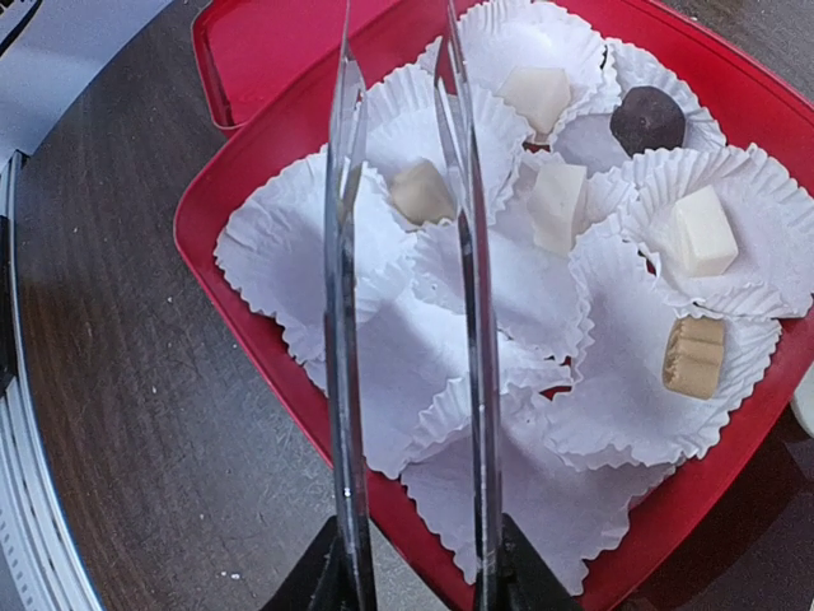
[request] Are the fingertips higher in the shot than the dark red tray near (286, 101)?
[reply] No.
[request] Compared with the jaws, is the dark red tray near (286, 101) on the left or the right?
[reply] Left.
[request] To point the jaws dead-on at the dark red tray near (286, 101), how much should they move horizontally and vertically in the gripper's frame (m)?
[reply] 0.048 m left and 0.097 m up.
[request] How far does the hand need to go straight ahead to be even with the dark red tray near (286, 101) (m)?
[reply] 0.097 m.
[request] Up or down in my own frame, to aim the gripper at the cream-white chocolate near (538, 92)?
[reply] Up.
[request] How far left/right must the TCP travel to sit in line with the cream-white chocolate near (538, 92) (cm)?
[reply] 4.8 cm right.
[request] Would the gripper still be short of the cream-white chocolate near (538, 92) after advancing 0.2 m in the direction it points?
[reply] No.
